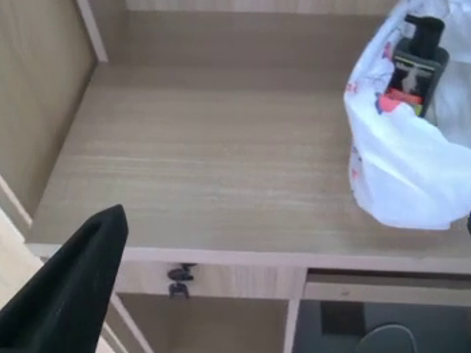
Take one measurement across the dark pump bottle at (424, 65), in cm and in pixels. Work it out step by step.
Actual size ≈ 6.0 cm
Edges: (394, 55), (442, 72)
Size in the image = √((442 − 394)² + (72 − 55)²) = 51 px
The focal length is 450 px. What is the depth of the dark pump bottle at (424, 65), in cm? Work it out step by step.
Depth = focal length × actual size ÷ size in the image = 450 × 6.0 ÷ 51 = 52.9 cm
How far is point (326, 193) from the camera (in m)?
0.538
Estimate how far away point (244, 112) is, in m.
0.619
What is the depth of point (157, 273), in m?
0.555
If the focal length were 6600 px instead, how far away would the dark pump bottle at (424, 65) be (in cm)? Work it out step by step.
Depth = focal length × actual size ÷ size in the image = 6600 × 6.0 ÷ 51 = 776.5 cm
